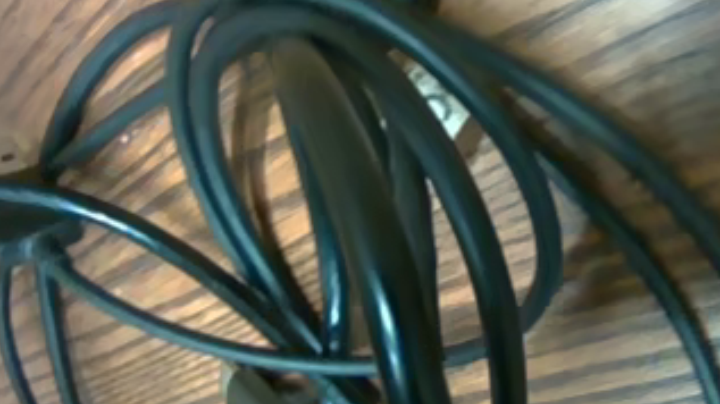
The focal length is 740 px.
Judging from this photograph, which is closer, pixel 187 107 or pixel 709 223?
pixel 709 223

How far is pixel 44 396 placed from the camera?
0.690 feet

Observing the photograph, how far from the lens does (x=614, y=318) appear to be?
11.0 centimetres

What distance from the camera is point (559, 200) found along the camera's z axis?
11.0 cm

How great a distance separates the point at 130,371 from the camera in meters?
0.184

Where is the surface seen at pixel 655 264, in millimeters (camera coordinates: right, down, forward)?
(43, 9, 102)

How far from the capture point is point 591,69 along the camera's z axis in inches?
4.00

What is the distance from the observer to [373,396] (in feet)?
0.453

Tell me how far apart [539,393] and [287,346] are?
0.049 metres

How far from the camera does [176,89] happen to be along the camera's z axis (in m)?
0.131

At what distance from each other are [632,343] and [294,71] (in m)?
0.065

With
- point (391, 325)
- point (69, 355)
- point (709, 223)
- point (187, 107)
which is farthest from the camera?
point (69, 355)

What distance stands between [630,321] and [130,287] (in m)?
0.113

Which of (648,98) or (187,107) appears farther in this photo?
(187,107)

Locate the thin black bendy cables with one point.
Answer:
(360, 237)

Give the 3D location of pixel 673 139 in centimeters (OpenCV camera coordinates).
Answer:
(4.3, -0.9, 9.8)

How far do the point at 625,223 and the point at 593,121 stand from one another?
0.052 ft

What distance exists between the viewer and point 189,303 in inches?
6.48
